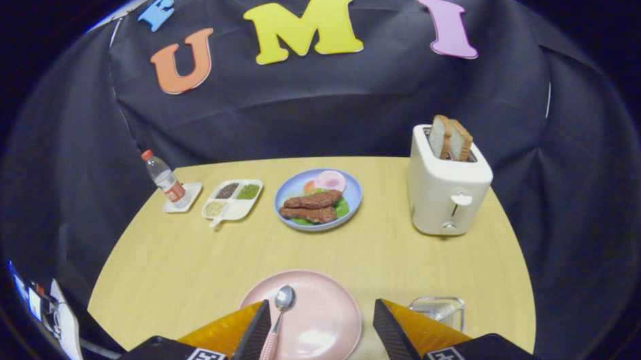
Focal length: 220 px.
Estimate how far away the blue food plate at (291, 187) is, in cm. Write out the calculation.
Real size: about 20.0 cm
Edge pixels: (273, 199), (361, 199)
Size in the image = 361 - 273 = 88 px
Depth = focal length * real size / size in the image = 220 * 20.0 / 88 = 50.0 cm
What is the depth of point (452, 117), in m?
0.575
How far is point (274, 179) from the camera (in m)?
0.601
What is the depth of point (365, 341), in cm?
26.9
